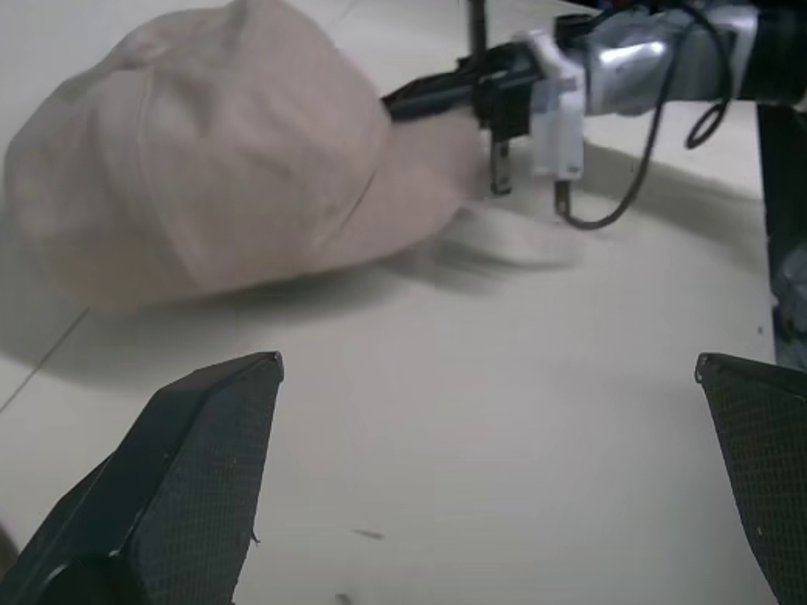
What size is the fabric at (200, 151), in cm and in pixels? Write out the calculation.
Real span ≈ 20.7 cm
Edges: (9, 196), (384, 109)
Apparent span = sqrt((384 - 9)^2 + (196 - 109)^2) = 385 px
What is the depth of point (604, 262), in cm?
41.5
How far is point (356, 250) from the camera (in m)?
0.339
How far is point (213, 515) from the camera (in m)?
0.074
